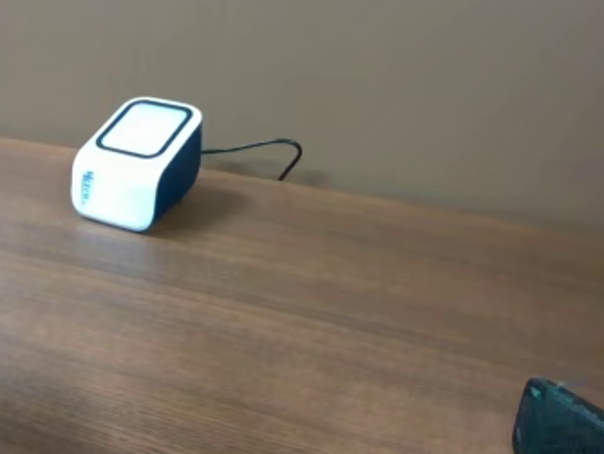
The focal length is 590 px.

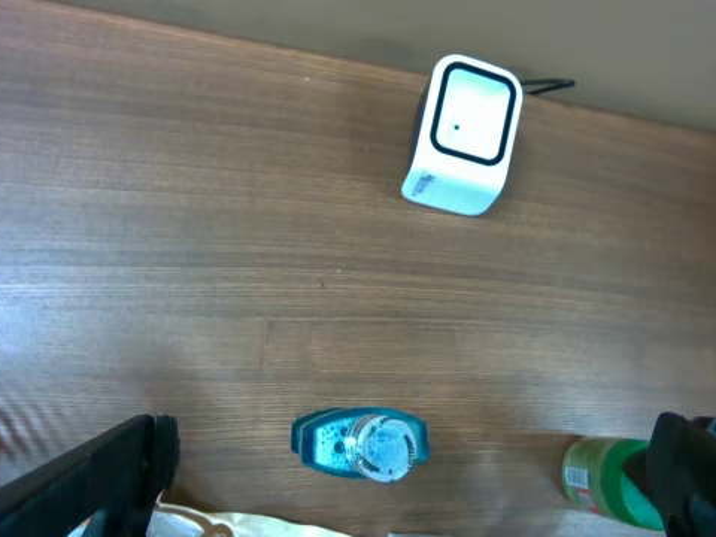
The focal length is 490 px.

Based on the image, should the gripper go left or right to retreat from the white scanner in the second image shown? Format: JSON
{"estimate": "left"}

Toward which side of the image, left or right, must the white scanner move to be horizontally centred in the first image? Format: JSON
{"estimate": "right"}

